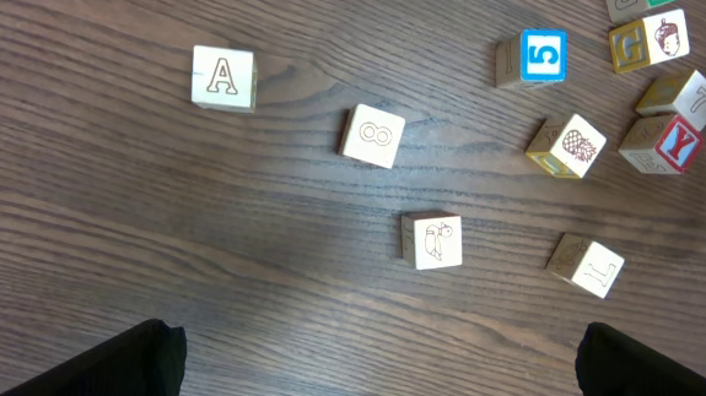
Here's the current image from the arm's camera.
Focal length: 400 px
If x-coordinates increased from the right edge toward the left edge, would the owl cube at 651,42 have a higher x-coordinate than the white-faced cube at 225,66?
no
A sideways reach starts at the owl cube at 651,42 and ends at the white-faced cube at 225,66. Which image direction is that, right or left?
left
